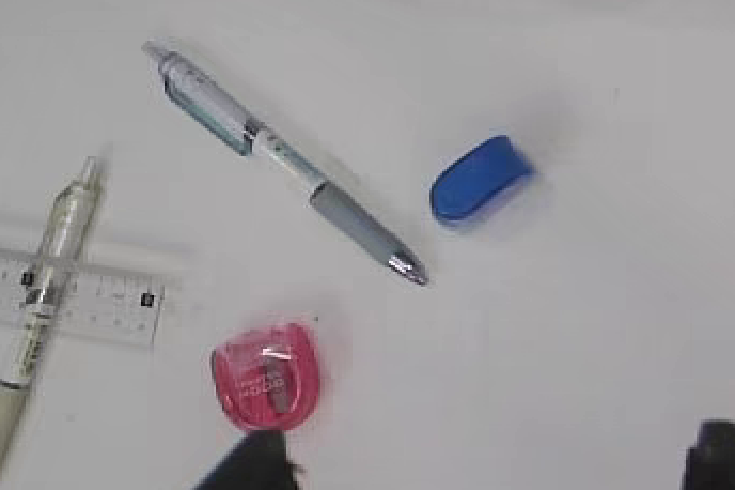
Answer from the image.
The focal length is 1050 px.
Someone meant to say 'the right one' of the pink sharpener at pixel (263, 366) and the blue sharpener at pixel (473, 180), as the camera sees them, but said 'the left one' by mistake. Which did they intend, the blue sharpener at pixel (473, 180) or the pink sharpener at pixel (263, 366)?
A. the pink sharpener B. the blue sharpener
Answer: B
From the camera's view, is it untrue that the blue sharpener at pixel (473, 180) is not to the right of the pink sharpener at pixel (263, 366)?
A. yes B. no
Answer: A
